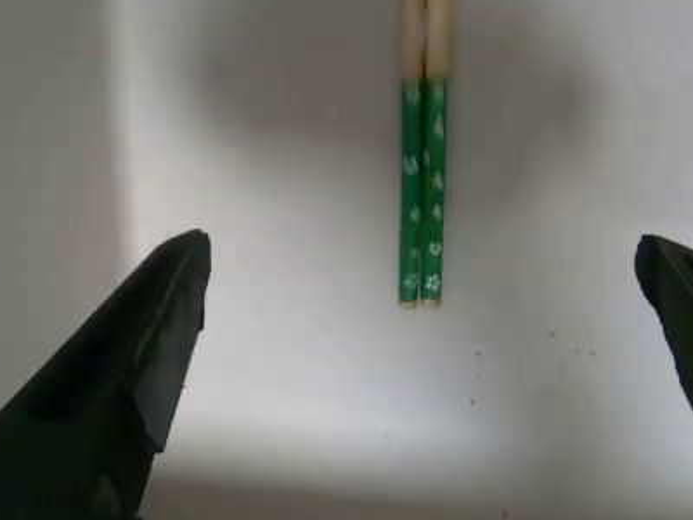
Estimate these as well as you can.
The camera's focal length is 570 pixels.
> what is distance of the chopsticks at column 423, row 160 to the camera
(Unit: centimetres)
18.8 centimetres
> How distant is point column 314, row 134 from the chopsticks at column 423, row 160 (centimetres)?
3.8 centimetres
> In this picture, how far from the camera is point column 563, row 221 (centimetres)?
18.6 centimetres
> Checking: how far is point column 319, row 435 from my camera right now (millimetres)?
224 millimetres
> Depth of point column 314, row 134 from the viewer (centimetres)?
19.4 centimetres
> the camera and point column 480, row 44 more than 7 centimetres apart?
yes
